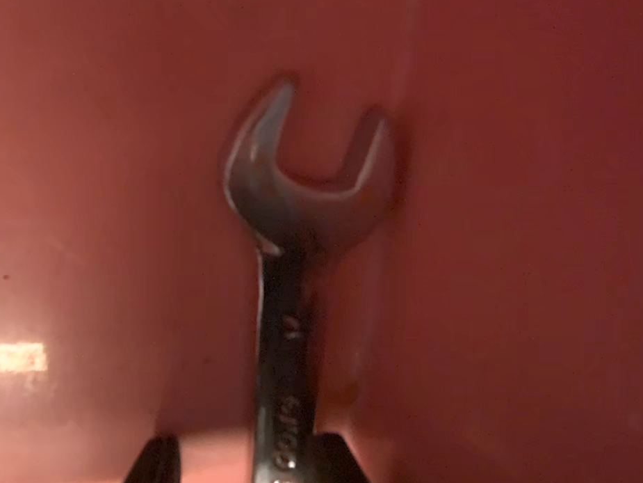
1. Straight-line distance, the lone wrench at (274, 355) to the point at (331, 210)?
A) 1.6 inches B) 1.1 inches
B)
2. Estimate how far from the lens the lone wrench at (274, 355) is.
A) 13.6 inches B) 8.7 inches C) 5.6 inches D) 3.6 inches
D)
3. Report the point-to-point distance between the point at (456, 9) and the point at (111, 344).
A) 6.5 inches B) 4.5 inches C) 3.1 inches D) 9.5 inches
C)
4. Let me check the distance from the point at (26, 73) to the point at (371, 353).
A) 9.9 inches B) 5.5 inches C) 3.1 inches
C)
